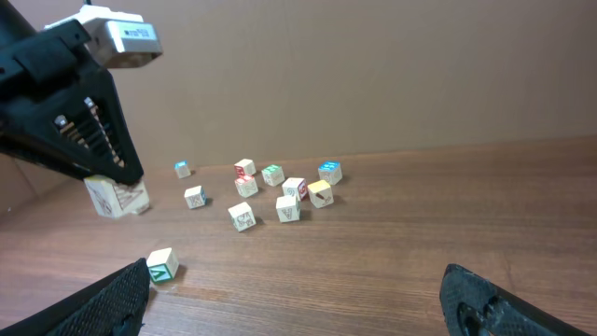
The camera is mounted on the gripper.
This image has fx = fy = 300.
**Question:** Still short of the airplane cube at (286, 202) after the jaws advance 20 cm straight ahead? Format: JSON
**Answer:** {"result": true}

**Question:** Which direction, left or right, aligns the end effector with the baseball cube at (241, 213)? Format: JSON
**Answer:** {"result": "left"}

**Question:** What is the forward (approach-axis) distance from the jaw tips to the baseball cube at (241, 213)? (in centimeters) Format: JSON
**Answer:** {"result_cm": 31.4}

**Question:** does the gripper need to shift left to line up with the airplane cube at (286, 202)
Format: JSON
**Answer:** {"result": true}

